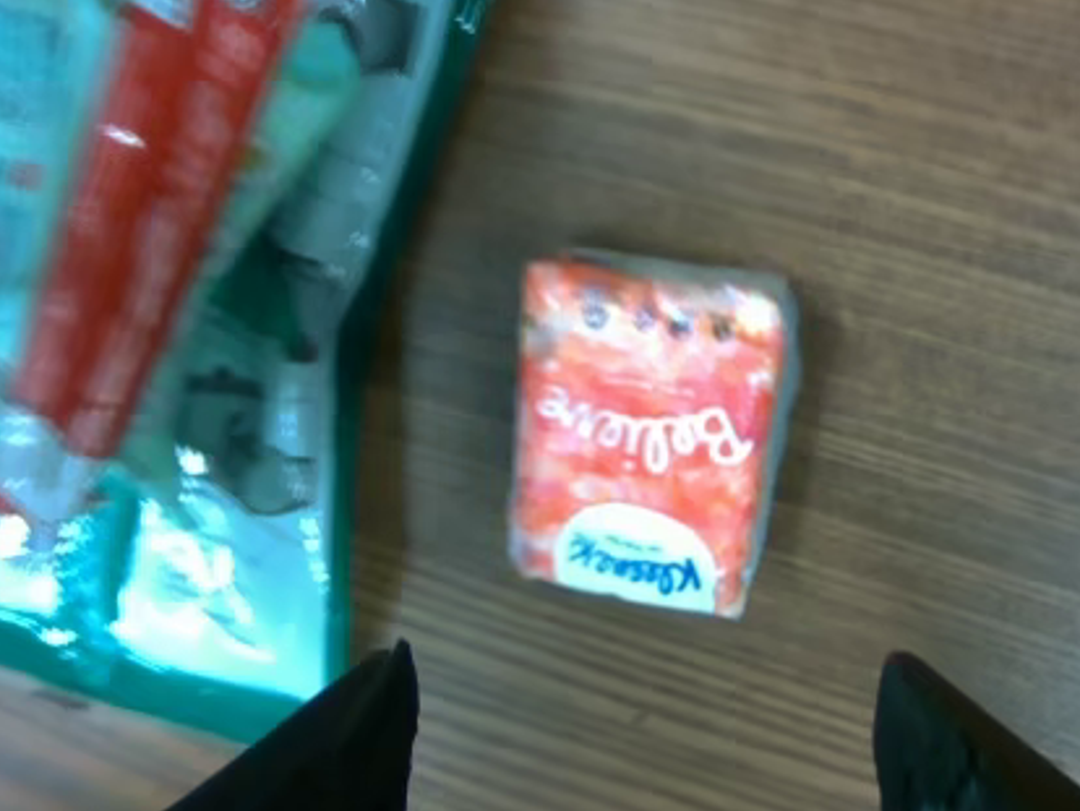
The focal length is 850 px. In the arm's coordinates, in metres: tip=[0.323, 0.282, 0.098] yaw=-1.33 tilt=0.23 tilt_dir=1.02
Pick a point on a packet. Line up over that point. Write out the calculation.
Packet: pixel (661, 340)
Spot straight below the gripper: (710, 449)
Error right in the image ~ -0.010 m
Error up in the image ~ 0.023 m
Image right, in the arm's axes = (cos(yaw), sin(yaw)) = (cos(-1.33), sin(-1.33)) = (0.238, -0.971)
Image up, in the arm's axes = (-sin(yaw), cos(yaw)) = (0.971, 0.238)
Move = error right * image right + error up * image up = -0.010 * (0.238, -0.971) + 0.023 * (0.971, 0.238) = (0.020, 0.015) m
Target = tip + move = (0.323, 0.282) + (0.020, 0.015) = (0.343, 0.297) m
Length of the move = sqrt(0.020**2 + 0.015**2) = 0.025 m
Lined up already (within 0.02 m)? 0.025 >= 0.02, so no
